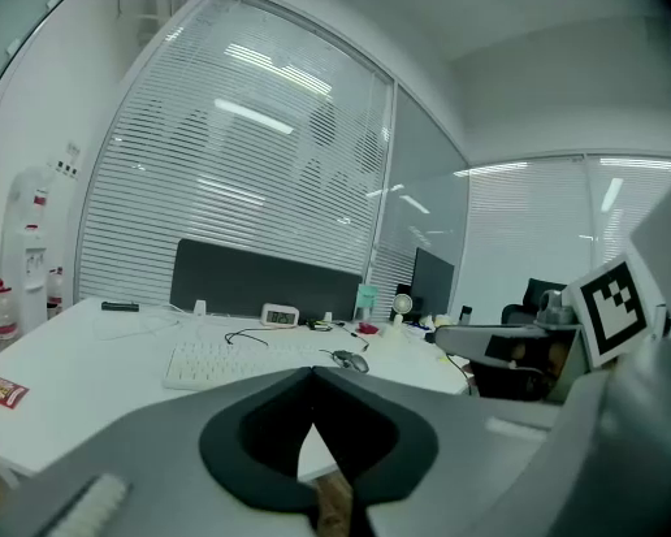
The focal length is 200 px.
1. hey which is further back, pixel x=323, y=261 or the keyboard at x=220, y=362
Pixel x=323, y=261 is more distant.
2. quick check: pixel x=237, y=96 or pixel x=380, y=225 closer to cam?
Pixel x=237, y=96 is the nearer one.
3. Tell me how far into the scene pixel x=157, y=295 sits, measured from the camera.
Depth: 20.1 inches.
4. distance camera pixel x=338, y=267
37.7 inches from the camera.
